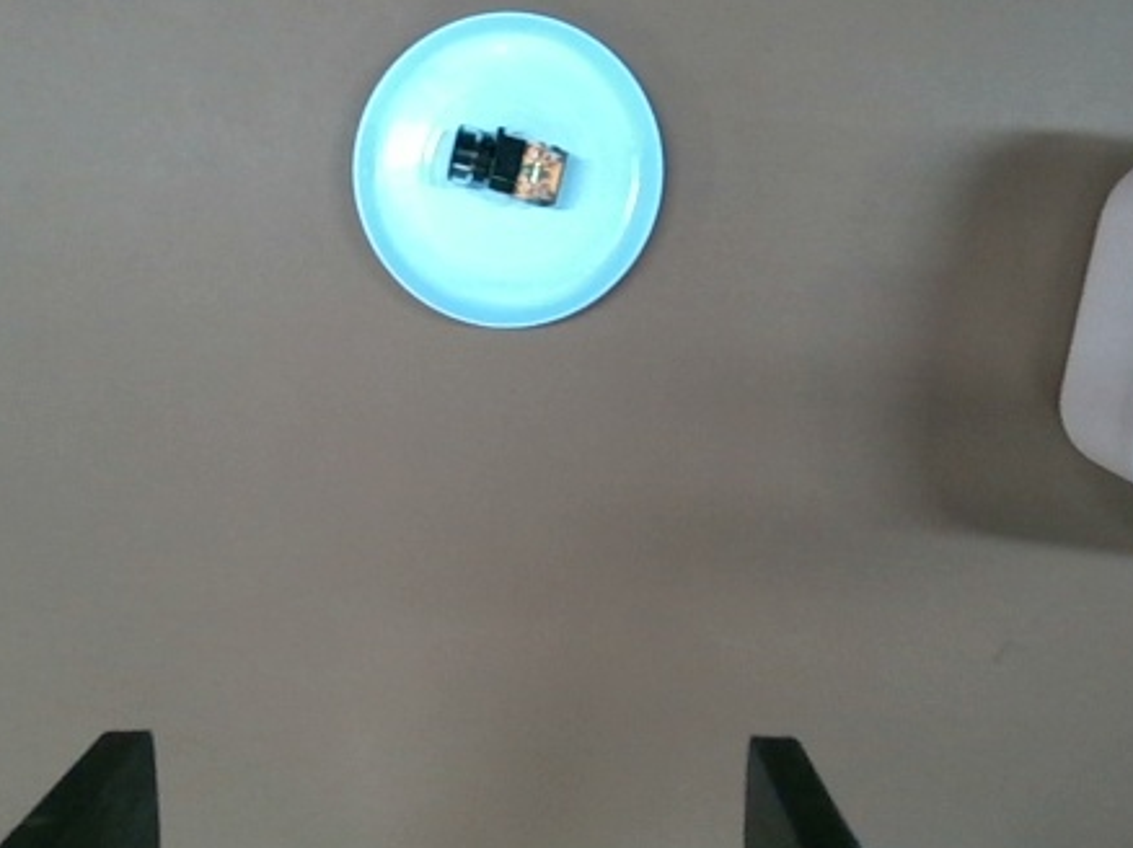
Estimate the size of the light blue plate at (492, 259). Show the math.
Actual span ≈ 18.4 cm
Opposite edges: (509, 14), (509, 327)
Span in pixels = 327 - 14 = 313 px
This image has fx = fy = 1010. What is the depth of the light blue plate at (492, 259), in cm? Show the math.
Distance = focal length × actual span / span in pixels = 1010 × 18.4 / 313 = 59.4 cm
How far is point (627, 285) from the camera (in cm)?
62.7
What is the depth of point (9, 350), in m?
0.642
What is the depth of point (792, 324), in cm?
62.9
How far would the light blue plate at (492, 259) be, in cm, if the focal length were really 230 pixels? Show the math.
Distance = focal length × actual span / span in pixels = 230 × 18.4 / 313 = 13.5 cm
